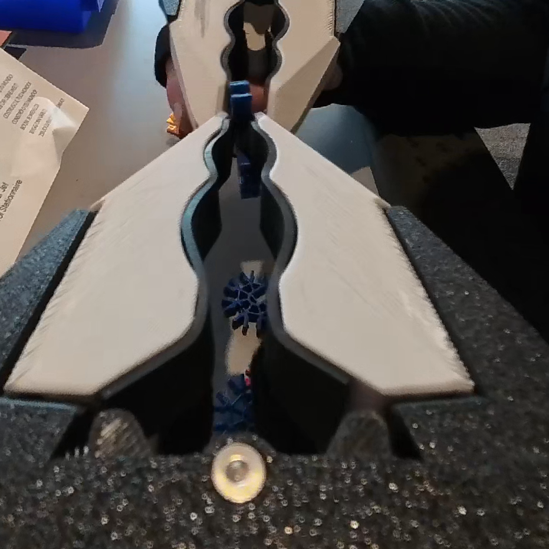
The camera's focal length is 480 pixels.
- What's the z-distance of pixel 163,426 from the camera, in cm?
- 8 centimeters.
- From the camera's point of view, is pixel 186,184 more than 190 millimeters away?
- No.
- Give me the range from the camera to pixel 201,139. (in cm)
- 11 centimeters.
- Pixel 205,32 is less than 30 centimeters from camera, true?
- Yes.
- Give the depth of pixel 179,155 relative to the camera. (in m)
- 0.11 meters.
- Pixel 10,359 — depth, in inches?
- 3 inches.
